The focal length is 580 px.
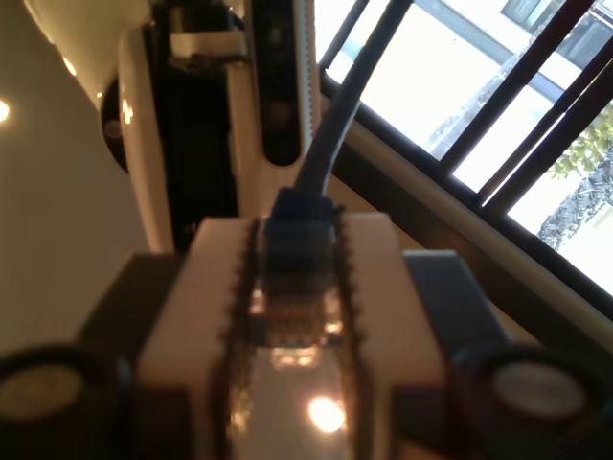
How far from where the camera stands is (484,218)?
3.30 meters

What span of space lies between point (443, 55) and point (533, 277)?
4.243 ft

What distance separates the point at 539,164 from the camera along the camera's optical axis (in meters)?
3.16

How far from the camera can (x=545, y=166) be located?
3150mm

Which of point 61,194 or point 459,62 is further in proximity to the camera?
point 459,62

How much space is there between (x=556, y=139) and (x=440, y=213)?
707 millimetres

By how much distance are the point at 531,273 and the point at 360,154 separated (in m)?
1.12

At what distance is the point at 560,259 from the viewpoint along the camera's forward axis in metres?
3.18

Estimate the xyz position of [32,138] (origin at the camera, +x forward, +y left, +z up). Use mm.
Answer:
(2258, 1044, 365)

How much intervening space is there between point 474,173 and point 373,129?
0.62m

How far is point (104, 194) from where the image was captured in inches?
87.50

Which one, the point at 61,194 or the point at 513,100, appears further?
the point at 513,100

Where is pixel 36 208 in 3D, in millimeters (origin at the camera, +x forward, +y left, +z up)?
(2299, 1045, 99)

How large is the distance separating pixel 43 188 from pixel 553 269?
2569 mm

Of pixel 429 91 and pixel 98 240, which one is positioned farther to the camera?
pixel 429 91

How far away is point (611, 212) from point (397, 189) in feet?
3.63

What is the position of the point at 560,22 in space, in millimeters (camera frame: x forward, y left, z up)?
(2967, -1294, 1065)

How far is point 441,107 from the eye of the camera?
3250mm

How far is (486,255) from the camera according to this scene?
3216 millimetres

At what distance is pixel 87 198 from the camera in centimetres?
224.4

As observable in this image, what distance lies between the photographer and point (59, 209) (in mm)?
2279
